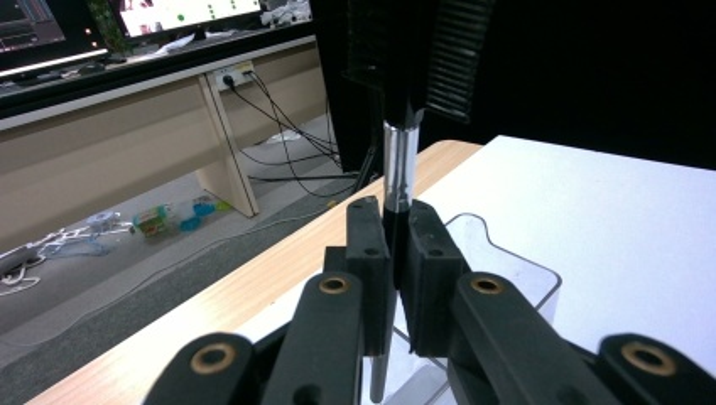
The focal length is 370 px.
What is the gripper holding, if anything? A dark brush with a silver band
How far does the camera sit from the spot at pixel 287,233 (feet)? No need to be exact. 5 feet
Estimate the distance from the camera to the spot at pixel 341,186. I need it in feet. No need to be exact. 6 feet
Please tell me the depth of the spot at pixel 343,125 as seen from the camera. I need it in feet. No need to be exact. 5 feet
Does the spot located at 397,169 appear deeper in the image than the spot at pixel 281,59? nope
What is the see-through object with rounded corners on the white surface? It looks like a clear plastic container or tray.
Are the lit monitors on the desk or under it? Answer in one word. On
